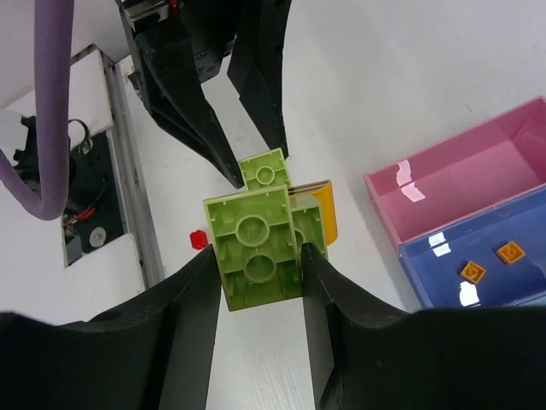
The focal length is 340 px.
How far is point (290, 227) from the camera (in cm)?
13.0
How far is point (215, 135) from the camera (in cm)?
20.5
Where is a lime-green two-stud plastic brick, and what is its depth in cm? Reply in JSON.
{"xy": [264, 170], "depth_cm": 23.6}
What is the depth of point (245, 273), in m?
0.13
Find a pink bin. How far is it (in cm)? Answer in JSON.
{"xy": [490, 164], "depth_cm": 35.0}
